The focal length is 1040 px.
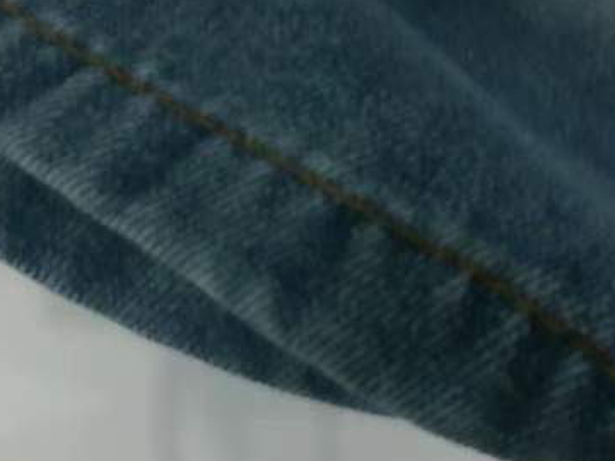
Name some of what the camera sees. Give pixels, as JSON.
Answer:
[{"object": "stitched hem", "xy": [248, 210]}]

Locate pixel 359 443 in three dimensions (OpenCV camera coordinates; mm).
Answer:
(11, 47, 227)

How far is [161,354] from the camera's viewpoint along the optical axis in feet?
0.711

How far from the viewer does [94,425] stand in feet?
0.725

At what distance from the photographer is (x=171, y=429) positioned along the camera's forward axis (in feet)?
0.730

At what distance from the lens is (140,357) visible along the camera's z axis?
216 mm

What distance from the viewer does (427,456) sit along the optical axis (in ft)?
0.755

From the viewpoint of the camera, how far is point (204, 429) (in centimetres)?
22.3

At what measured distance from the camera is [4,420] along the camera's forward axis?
0.219 m

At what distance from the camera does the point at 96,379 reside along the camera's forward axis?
217 mm
